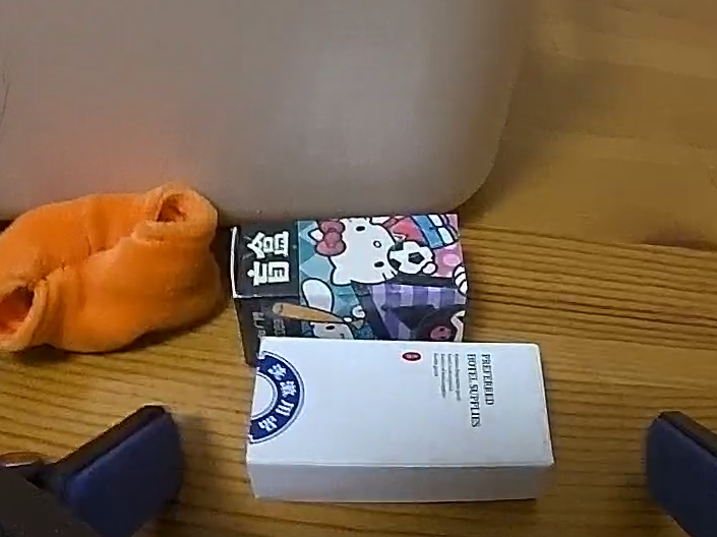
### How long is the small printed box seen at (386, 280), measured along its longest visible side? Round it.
~5 cm

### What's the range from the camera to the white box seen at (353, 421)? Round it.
~15 cm

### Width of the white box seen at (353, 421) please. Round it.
~3 cm

